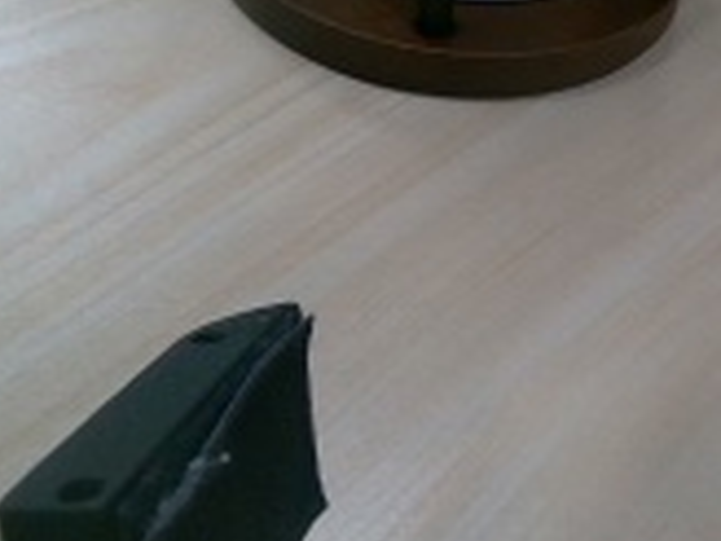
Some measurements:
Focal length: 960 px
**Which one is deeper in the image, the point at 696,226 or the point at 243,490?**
the point at 696,226

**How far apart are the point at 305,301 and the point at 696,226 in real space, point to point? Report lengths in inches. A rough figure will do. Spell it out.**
three inches

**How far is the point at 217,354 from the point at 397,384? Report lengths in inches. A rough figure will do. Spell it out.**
three inches

